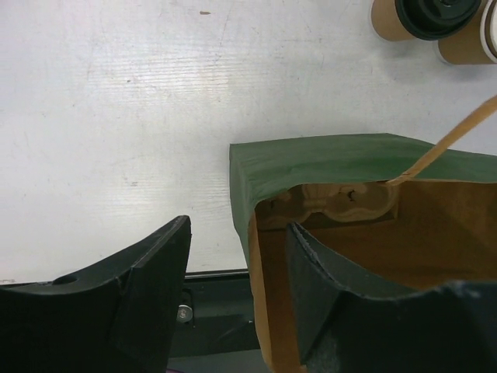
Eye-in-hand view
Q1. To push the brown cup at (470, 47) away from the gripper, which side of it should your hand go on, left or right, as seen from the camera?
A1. Left.

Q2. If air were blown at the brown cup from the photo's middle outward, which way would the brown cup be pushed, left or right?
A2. Right.

